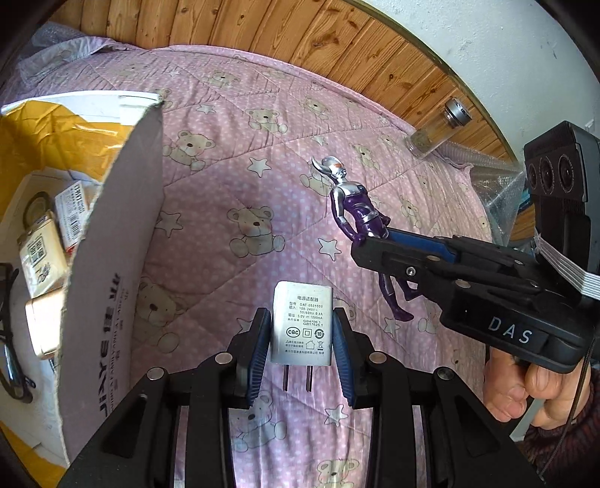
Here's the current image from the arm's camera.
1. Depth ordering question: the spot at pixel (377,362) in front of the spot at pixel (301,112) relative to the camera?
yes
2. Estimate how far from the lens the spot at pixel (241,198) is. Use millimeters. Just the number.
237
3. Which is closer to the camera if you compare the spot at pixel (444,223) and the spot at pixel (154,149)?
spot at pixel (154,149)
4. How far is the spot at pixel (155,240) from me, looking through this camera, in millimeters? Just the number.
184
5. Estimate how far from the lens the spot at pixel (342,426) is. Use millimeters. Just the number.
194
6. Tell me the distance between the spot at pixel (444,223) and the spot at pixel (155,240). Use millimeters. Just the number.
508
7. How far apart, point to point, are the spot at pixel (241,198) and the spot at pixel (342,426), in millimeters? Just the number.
269
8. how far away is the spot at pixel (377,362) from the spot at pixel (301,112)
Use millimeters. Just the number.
386
